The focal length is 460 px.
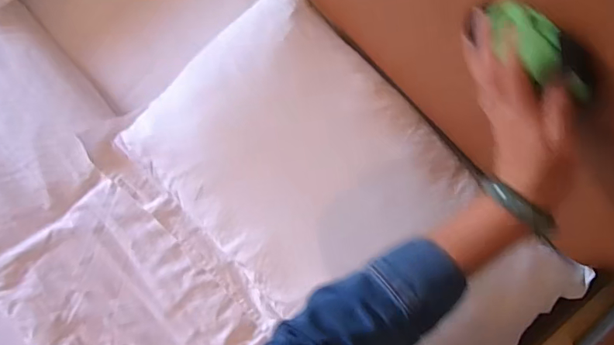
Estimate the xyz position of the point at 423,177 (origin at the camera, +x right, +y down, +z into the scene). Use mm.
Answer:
(177, 8, 673)

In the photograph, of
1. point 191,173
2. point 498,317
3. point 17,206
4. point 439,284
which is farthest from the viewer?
point 17,206

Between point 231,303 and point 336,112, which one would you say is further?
point 231,303

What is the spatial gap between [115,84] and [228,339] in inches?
21.69

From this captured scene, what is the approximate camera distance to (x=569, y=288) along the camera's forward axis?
648 millimetres

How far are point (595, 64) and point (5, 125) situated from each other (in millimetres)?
957

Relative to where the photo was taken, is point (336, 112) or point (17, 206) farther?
point (17, 206)

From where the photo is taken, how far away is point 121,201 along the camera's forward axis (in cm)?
84.5

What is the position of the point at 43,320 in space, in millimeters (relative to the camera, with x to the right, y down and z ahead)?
(-428, 248, 812)

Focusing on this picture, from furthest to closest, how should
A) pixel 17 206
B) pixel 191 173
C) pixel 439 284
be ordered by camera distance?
pixel 17 206
pixel 191 173
pixel 439 284

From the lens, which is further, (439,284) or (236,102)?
(236,102)

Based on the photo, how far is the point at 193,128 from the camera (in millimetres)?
746

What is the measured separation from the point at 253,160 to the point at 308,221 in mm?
121

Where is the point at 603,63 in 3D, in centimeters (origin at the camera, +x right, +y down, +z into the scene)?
(19.5, -7.2, 28.3)

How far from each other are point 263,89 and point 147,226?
1.042 feet

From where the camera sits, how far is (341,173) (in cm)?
68.5

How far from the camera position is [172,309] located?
31.12 inches

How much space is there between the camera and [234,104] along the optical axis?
28.61 inches

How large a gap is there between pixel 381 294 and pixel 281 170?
0.359 m

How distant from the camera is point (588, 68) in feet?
0.961

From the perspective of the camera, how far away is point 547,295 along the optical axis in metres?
0.650

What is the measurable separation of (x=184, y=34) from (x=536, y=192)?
0.827 metres

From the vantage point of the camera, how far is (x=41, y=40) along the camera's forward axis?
3.303ft
